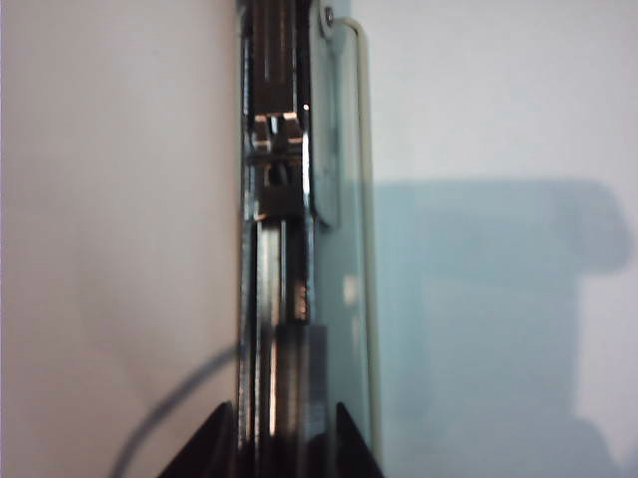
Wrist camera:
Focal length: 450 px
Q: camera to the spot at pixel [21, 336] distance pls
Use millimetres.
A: 138 mm or so.
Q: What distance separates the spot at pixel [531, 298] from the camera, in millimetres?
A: The spot at pixel [531, 298] sits about 113 mm away.
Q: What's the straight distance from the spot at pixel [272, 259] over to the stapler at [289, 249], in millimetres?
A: Just about 4 mm.
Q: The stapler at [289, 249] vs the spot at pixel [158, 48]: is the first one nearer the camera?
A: Yes.
